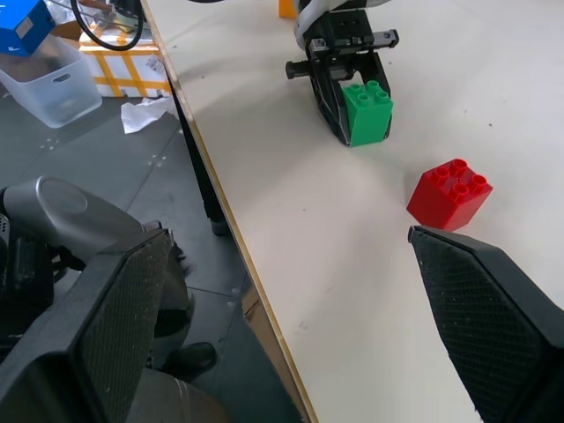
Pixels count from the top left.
Report the point-to-point distance between the green cube at (368,103) and the red cube at (449,194). Use centimetres. A rough figure will do. Just the number.
10
The green cube at (368,103) — how wide is it in reality (centimetres)? A rough figure will do. Just the number.
3
distance camera the red cube at (449,194)
Use centimetres. A rough figure will do. Just the number.
21
